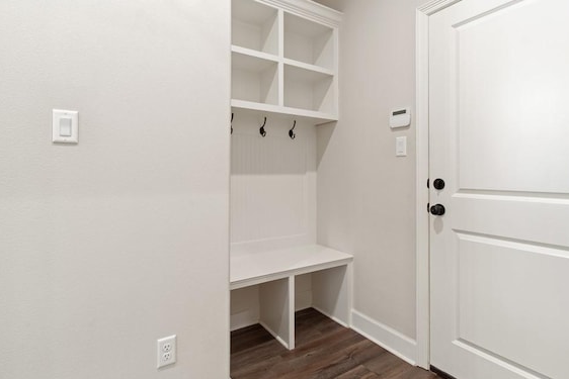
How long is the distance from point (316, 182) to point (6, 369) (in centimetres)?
205

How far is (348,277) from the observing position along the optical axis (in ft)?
7.27

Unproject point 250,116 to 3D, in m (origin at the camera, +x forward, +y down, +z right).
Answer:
(2.20, -0.53, -0.25)

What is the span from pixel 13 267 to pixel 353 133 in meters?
1.92

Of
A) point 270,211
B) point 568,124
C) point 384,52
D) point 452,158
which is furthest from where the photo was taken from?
point 270,211

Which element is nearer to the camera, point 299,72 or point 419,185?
point 419,185

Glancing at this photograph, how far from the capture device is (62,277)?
1.14 meters

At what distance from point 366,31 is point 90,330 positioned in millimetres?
2238

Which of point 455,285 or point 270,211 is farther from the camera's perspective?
point 270,211

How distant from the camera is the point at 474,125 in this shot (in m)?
1.48

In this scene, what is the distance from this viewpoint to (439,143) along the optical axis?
1621 millimetres

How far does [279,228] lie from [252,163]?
567 mm

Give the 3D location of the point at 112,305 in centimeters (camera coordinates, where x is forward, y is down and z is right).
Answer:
(123, 46, -68)

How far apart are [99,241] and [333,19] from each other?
6.85ft

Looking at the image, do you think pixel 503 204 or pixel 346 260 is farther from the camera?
pixel 346 260

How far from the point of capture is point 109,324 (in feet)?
4.03

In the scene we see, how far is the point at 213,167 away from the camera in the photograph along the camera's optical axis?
4.60 ft

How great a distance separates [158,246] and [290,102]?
154 centimetres

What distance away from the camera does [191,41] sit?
1332mm

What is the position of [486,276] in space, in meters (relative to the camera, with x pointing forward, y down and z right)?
(1.47, 0.43, 0.99)

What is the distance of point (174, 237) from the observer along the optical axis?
4.35ft

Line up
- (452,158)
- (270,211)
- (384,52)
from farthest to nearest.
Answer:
(270,211)
(384,52)
(452,158)

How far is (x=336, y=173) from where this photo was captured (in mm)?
2329
